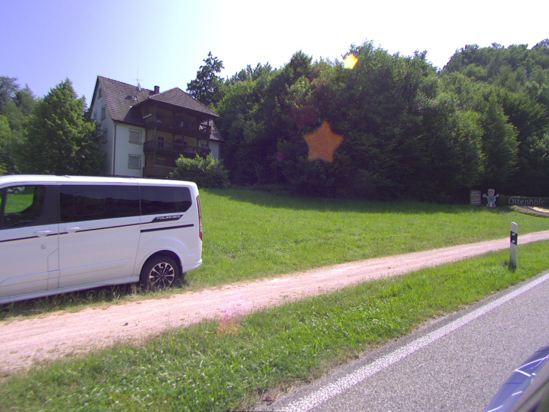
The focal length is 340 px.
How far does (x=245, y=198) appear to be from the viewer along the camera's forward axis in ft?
94.0

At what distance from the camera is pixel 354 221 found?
691 inches

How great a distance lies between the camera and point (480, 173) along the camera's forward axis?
3549 cm

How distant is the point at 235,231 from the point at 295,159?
76.2ft

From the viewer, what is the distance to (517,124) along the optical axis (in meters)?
38.7

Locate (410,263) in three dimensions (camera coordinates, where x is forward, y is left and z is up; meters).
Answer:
(8.84, -3.41, -1.40)

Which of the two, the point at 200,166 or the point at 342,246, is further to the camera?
the point at 200,166

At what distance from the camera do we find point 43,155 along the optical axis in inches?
1320

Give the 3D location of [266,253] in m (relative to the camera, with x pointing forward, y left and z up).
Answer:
(9.40, 0.24, -1.25)

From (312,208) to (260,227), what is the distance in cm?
1242

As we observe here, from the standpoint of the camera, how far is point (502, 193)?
42.0 metres

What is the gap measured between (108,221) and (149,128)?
3570 cm

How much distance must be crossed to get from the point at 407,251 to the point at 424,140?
25.4 meters

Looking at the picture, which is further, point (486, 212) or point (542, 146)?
point (542, 146)

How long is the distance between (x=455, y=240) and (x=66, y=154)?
34.1 m

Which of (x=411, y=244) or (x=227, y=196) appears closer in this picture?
(x=411, y=244)

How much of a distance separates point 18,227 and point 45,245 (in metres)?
0.43

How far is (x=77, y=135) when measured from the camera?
108ft

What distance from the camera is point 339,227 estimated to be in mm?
14578

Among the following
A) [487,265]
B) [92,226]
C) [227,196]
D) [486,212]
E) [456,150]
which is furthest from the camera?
[456,150]

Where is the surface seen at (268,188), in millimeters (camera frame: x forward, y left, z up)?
(33869, 622, 1665)

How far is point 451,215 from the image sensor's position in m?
25.8

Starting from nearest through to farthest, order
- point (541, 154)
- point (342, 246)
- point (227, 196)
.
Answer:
point (342, 246)
point (227, 196)
point (541, 154)
